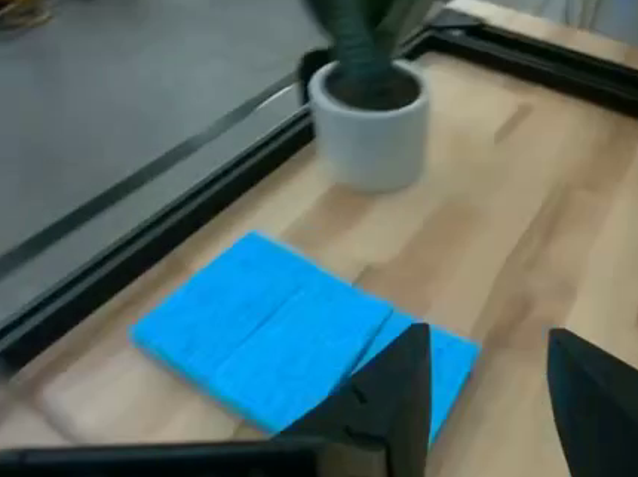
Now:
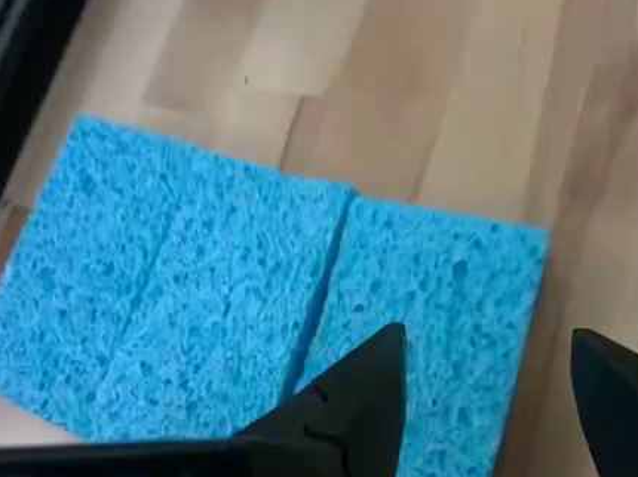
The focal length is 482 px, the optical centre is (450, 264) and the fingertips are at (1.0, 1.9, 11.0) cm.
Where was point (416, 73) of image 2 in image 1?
[433, 271]
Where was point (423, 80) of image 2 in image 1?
[436, 274]
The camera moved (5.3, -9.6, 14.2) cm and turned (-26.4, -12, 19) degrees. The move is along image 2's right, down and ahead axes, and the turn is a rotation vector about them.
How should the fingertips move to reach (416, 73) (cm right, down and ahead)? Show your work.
Same point in image 1: (433, 271)
Lens distortion: small
With the camera's turn undone = (433, 271) rotated by (26.4, 12, -19) degrees = (502, 23)
Parallax in x = 502 − 416 = 86 px
Pixels from centre = 502 − 450 = 52 px
Depth = (focal length × move right − pixels from centre × move ahead) ÷ parallax = (482 × 5.3 − 52 × 14.2) ÷ 86 = (2554.6 − 738.4) ÷ 86 = 1816.2 ÷ 86 = 21.1 cm
Right of the camera = (x − centre x) × depth ÷ focal length = (416 − 450) × 21.1 ÷ 482 = -1.5 cm
Down from the camera = (y − centre y) × depth ÷ focal length = (73 − 264) × 21.1 ÷ 482 = -8.4 cm
From the fingertips = (right, down, depth) − fingertips = (-1.5, -8.4, 21.1) − (1.0, 1.9, 11.0) = (-2.5, -10.3, 10.1) cm
Between the fingers? no
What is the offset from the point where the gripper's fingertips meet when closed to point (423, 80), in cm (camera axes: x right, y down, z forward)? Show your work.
Same point in image 1: (436, 274)
Lens distortion: small
With the camera's turn undone = (436, 274) rotated by (26.4, 12, -19) degrees = (506, 25)
Parallax in x = 506 − 423 = 83 px
Pixels from centre = 506 − 450 = 56 px
Depth = (focal length × move right − pixels from centre × move ahead) ÷ parallax = (482 × 5.3 − 56 × 14.2) ÷ 83 = (2554.6 − 795.2) ÷ 83 = 1759.4 ÷ 83 = 21.2 cm
Right of the camera = (x − centre x) × depth ÷ focal length = (423 − 450) × 21.2 ÷ 482 = -1.2 cm
Down from the camera = (y − centre y) × depth ÷ focal length = (80 − 264) × 21.2 ÷ 482 = -8.1 cm
From the fingertips = (right, down, depth) − fingertips = (-1.2, -8.1, 21.2) − (1.0, 1.9, 11.0) = (-2.2, -10.0, 10.2) cm
Between the fingers? no
